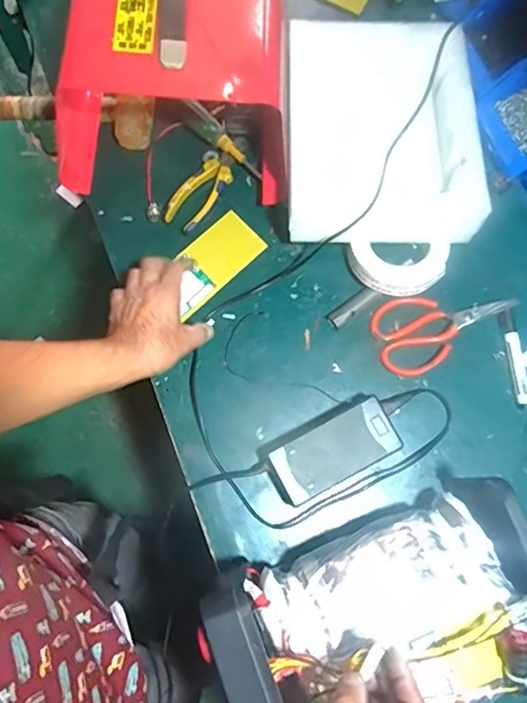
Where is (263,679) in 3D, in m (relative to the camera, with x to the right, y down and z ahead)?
(0.000, 0.283, 0.463)

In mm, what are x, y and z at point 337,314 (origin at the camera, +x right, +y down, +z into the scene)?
(94, -47, 679)

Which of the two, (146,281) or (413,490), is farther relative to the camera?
(413,490)

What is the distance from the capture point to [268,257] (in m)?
0.71

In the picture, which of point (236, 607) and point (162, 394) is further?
point (162, 394)

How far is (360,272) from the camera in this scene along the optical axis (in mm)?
664

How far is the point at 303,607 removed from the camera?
529 millimetres

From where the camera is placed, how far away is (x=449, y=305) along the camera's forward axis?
0.71 meters

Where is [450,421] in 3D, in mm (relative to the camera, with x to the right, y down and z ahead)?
(232, 87, 666)

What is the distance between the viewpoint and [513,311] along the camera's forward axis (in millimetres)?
686

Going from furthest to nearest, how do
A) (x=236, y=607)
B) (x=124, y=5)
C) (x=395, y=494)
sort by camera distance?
1. (x=395, y=494)
2. (x=124, y=5)
3. (x=236, y=607)

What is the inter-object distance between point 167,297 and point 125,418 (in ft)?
2.88

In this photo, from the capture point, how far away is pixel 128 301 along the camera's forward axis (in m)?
0.58

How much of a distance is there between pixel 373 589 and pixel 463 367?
0.967 feet

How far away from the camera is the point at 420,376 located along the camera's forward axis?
0.67 m

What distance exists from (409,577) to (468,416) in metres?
0.23

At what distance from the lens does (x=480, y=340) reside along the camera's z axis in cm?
67.4

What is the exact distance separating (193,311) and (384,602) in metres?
0.40

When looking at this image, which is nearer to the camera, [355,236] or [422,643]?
[422,643]

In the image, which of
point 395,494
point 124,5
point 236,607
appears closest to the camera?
point 236,607

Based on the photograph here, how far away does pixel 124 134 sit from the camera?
2.327 ft

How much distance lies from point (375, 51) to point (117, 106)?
1.125ft

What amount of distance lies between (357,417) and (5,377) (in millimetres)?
376
